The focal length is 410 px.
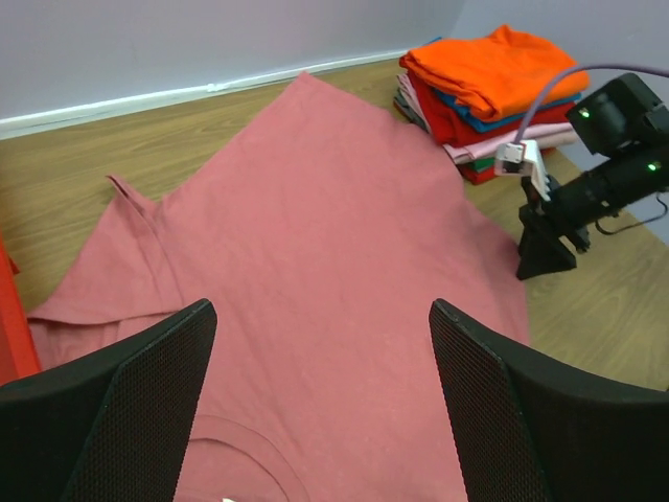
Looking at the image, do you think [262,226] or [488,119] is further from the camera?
[488,119]

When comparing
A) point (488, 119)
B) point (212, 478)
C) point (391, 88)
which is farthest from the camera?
point (391, 88)

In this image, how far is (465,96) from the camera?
57.5cm

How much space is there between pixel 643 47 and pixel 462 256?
475mm

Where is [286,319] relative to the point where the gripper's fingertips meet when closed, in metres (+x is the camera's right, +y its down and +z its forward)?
(-0.049, 0.051, 0.303)

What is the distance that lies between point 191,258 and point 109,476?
404mm

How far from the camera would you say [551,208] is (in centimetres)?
48.0

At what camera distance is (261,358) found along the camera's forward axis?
1.384ft

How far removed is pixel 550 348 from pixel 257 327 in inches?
14.41

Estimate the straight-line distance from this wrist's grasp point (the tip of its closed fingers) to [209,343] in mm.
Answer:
41

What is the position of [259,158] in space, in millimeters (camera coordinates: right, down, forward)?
(-110, -138, 579)

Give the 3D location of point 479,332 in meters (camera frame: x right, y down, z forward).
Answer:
(0.038, 0.020, 0.108)

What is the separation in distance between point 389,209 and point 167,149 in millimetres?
314

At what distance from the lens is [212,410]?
383 millimetres

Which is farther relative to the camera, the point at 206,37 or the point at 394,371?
the point at 206,37

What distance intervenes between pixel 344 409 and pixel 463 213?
0.349 metres

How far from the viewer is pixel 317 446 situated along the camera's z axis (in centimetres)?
38.8

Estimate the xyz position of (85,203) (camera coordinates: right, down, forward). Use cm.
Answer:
(-29.4, -6.1, 47.3)

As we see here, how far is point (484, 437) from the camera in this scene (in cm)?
9.6

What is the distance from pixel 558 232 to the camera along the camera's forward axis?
488 millimetres

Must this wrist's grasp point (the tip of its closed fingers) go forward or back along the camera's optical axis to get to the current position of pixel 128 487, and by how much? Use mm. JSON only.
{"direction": "back", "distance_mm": 60}

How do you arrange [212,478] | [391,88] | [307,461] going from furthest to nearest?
[391,88] → [307,461] → [212,478]

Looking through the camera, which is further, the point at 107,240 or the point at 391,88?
the point at 391,88

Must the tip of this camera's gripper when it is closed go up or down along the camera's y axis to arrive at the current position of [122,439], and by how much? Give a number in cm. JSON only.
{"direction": "down", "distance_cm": 2.1}

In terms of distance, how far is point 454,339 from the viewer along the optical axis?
120 mm

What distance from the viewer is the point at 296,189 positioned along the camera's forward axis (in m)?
0.562

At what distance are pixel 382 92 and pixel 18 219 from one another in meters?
0.584
